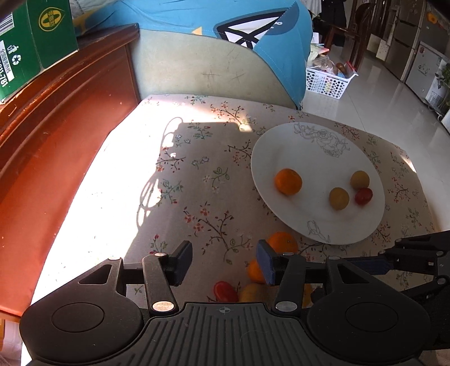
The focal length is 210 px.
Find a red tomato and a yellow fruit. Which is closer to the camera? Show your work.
Red tomato: pixel (224, 291), depth ≈ 17.8 cm
Yellow fruit: pixel (339, 198), depth ≈ 22.5 cm
Compare the depths: 17.8 < 22.5
Closer to the camera: red tomato
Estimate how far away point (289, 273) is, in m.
0.083
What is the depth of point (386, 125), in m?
0.985
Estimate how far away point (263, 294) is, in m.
0.173
